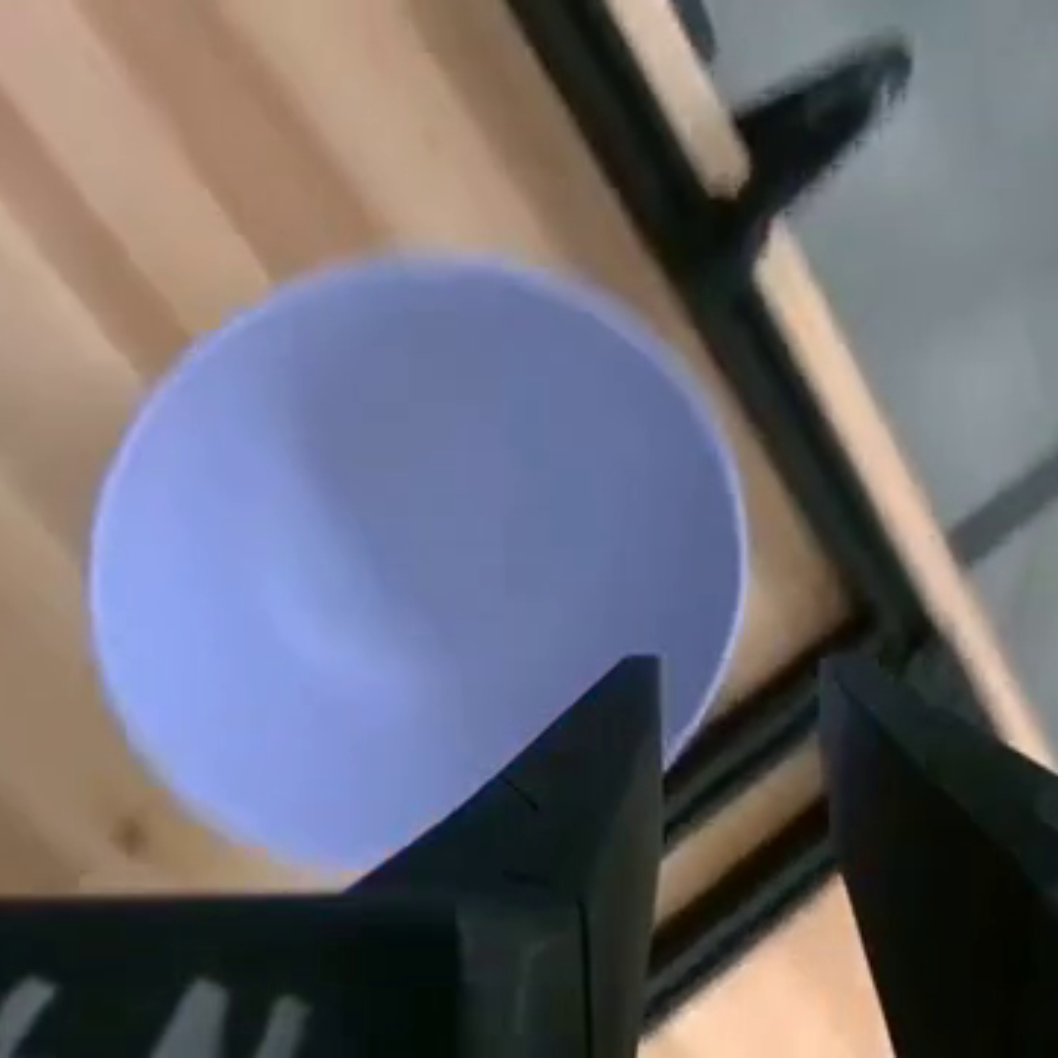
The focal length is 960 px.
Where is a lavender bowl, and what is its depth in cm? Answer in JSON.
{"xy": [409, 559], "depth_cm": 27.6}
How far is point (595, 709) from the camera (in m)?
0.089
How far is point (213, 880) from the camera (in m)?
0.294
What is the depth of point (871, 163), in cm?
124.2
